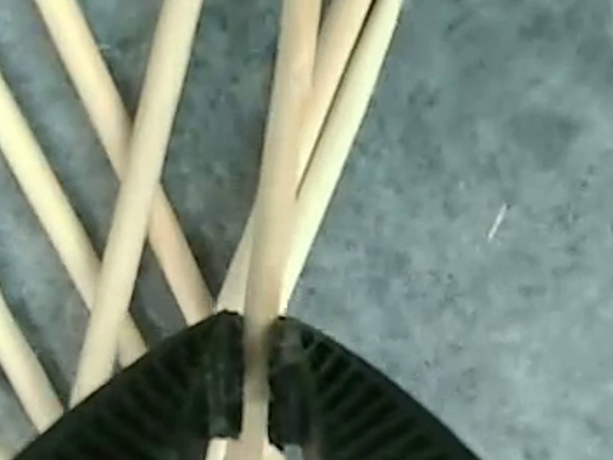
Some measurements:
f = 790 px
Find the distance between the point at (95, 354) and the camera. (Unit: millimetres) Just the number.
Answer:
140
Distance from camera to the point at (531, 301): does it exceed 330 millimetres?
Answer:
no
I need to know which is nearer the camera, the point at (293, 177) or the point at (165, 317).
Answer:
point at (293, 177)
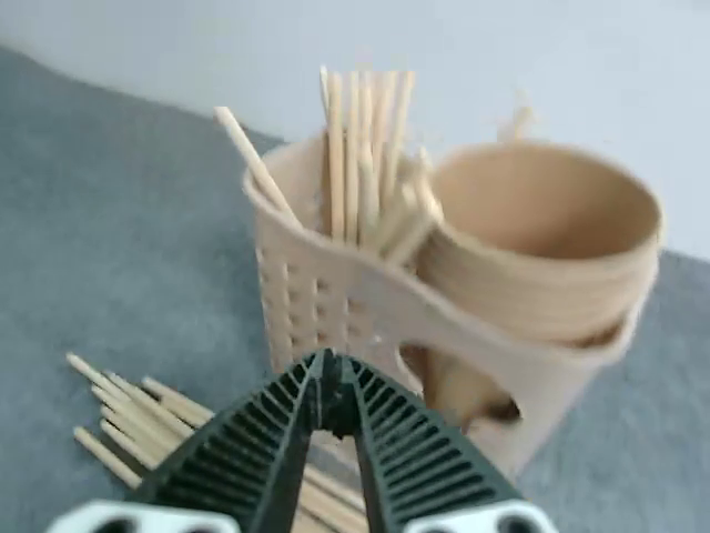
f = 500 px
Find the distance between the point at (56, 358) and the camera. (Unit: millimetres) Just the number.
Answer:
307
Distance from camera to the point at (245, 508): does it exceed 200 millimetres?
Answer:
no
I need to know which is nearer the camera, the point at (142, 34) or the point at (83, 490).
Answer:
point at (83, 490)
